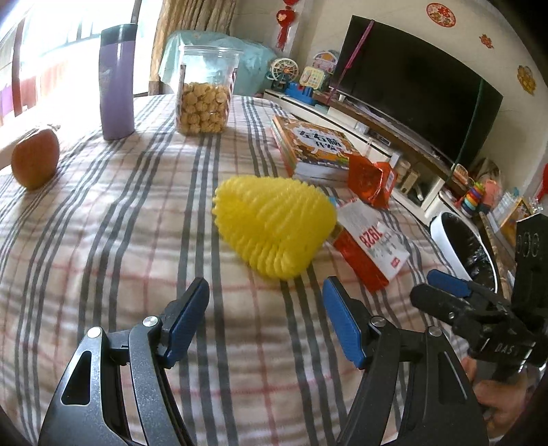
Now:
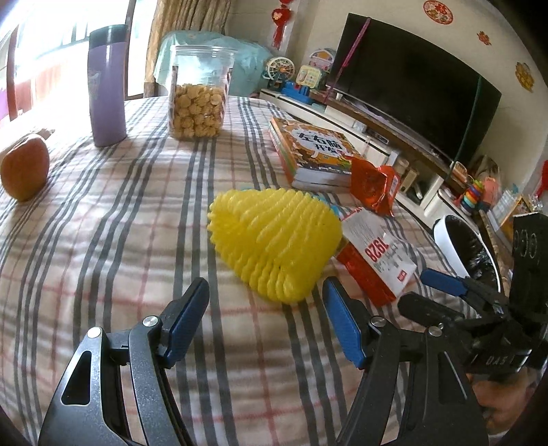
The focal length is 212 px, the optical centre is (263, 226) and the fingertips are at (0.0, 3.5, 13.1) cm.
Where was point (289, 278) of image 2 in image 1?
[286, 254]
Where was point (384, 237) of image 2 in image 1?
[378, 226]
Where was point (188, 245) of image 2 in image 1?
[194, 228]
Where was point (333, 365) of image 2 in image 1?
[328, 345]
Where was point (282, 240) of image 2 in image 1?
[279, 217]
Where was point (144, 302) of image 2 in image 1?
[151, 277]
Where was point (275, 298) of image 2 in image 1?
[273, 274]
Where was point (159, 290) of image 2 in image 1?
[165, 267]
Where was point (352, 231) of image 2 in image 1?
[347, 219]
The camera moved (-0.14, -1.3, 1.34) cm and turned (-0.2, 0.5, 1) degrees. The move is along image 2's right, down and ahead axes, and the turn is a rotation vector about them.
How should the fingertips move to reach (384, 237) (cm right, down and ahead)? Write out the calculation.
Same point in image 1: (378, 226)
Lens distortion: too large to triangulate
Depth ≈ 17.7 cm
Right of the camera ≈ 11.4 cm
Down from the camera ≈ 1.1 cm
From the fingertips = (right, down, depth) − fingertips = (11.4, 1.1, 17.7) − (0.0, 3.5, 13.1) = (11.4, -2.4, 4.6) cm
Is that point where the fingertips would close? no
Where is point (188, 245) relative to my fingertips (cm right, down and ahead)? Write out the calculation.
Same point in image 1: (194, 228)
Lens distortion: small
Without the rotation = (194, 228) rotated by (0.2, -0.5, -1) degrees = (192, 228)
Parallax in y = 228 − 245 = -17 px
Pixels from centre = 228 − 226 = 2 px
Depth = (focal length × move down − pixels from centre × move ahead) ÷ parallax = (212 × (-1.3) − 2 × 1.34) ÷ (-17) = (-275.6 − 2.68) ÷ (-17) = -278.28 ÷ (-17) = 16.4 cm
Right of the camera ≈ -6.1 cm
Down from the camera ≈ 1.6 cm
From the fingertips = (right, down, depth) − fingertips = (-6.1, 1.6, 16.4) − (0.0, 3.5, 13.1) = (-6.1, -1.9, 3.3) cm
Is that point where the fingertips would close? no
